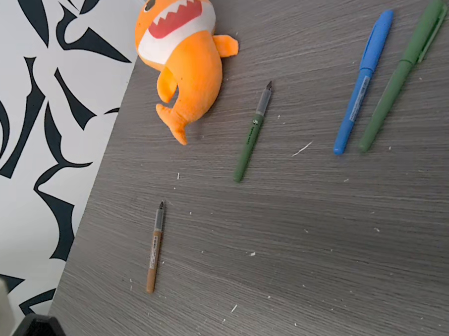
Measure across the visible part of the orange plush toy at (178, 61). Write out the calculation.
Actual size ≈ 14.5 cm
Edges: (135, 40), (221, 82)
Size in the image = √((221 − 135)² + (82 − 40)²) = 96 px
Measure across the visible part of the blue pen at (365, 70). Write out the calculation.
Actual size ≈ 14.1 cm
Edges: (336, 154), (387, 11)
Size in the image = √((387 − 336)² + (154 − 11)²) = 152 px
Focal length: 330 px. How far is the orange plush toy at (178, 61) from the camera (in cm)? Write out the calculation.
Depth = focal length × actual size / size in the image = 330 × 14.5 / 96 = 49.8 cm
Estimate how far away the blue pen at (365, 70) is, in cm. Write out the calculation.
Depth = focal length × actual size / size in the image = 330 × 14.1 / 152 = 30.6 cm
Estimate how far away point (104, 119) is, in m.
0.733
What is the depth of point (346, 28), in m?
0.363
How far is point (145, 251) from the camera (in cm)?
48.8
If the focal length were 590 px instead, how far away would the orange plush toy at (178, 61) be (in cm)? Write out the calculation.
Depth = focal length × actual size / size in the image = 590 × 14.5 / 96 = 89.1 cm
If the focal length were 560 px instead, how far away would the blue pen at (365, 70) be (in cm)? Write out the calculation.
Depth = focal length × actual size / size in the image = 560 × 14.1 / 152 = 51.9 cm
